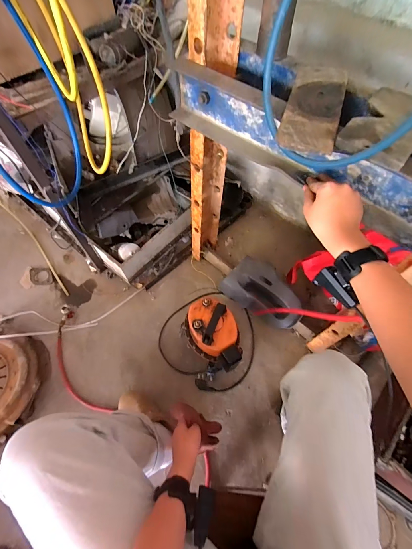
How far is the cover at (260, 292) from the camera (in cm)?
98.4
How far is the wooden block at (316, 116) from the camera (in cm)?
42.8
